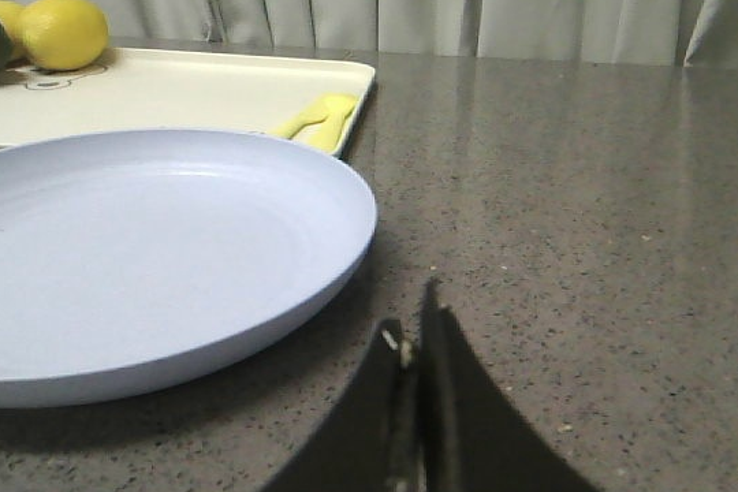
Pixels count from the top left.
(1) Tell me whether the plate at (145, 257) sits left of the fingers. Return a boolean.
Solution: true
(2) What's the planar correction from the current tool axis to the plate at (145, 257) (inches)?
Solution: It's 4.9 inches to the left and 2.9 inches down in the gripper's frame.
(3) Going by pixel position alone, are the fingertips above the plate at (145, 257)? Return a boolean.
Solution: False.
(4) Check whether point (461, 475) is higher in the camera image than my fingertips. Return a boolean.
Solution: False.
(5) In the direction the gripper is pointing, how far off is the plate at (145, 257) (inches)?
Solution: Around 7.3 inches to go.
